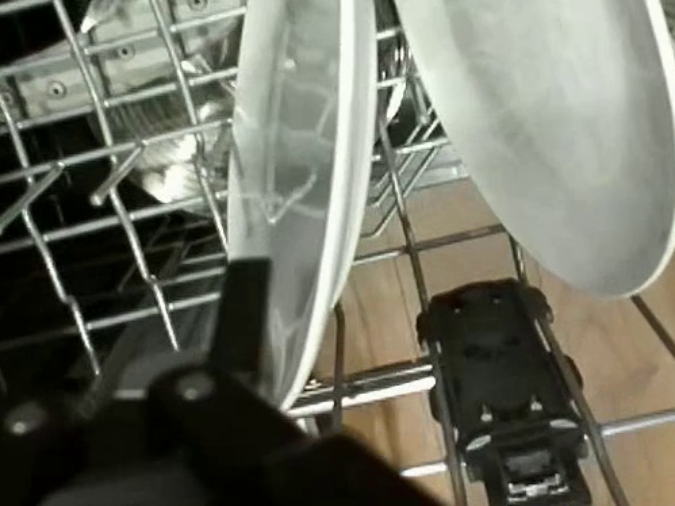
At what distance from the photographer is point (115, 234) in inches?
18.29

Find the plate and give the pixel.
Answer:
[296,112]

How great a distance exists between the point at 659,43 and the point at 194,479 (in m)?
0.182

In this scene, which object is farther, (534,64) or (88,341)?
(88,341)

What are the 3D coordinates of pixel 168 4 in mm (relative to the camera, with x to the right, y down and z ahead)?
(-77, -114, 450)

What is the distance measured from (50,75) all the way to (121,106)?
0.041 metres

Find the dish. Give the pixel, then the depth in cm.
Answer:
(537, 16), 31.9 cm

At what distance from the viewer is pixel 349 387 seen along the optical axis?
439 millimetres

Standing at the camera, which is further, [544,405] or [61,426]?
[544,405]

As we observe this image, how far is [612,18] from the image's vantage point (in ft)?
0.908

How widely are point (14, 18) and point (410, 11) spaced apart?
6.91 inches

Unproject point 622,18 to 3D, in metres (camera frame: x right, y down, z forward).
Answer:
(0.078, -0.064, 0.268)

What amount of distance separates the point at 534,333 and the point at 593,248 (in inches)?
3.06

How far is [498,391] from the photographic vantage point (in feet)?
1.219

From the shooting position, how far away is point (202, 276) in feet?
1.561

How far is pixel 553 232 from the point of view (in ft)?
1.208

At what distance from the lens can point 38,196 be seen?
0.453 metres

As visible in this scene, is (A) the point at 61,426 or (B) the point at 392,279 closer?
(A) the point at 61,426

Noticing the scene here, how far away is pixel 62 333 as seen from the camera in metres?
0.478
